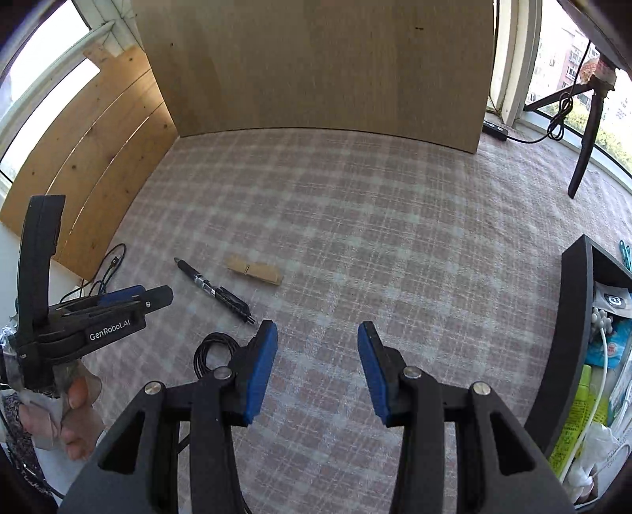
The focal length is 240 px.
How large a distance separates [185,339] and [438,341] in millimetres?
249

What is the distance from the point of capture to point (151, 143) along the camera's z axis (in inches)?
14.54

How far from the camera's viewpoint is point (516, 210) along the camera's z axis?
200 millimetres

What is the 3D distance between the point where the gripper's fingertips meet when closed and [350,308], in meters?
0.081

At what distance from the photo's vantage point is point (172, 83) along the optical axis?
11.58 inches

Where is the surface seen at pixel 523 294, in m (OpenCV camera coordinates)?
(0.197, 0.030, 0.168)

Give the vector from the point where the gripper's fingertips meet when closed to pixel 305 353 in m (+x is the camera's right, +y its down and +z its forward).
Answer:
(-0.011, 0.041, 0.069)

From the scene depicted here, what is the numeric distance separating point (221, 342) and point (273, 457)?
120mm

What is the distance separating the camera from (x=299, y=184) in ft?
0.897

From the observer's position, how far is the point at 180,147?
1.295 feet

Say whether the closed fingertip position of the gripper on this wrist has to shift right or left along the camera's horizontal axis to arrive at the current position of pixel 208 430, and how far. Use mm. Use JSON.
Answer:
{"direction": "left", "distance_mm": 30}

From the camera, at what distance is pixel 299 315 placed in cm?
21.3

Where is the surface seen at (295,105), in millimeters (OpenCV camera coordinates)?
(-30, -221, 288)

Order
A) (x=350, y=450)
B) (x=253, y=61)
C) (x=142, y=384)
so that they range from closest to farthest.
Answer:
(x=350, y=450), (x=142, y=384), (x=253, y=61)

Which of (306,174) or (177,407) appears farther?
(306,174)

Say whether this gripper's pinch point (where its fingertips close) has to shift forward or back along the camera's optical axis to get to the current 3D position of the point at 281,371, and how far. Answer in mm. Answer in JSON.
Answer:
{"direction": "forward", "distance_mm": 67}

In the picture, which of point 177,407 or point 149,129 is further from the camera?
point 149,129

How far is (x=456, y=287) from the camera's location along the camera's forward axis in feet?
0.623

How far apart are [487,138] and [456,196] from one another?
0.139 metres

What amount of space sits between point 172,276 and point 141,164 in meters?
0.291

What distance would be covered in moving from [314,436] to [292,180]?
26.9 cm

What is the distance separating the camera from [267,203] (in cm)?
27.3

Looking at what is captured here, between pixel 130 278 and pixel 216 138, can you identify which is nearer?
pixel 130 278

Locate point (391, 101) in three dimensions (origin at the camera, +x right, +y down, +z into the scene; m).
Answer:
(0.090, -0.194, 0.235)

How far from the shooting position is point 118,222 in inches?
13.73

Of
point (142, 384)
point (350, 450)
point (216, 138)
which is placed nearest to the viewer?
point (350, 450)

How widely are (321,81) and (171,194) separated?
0.283 meters
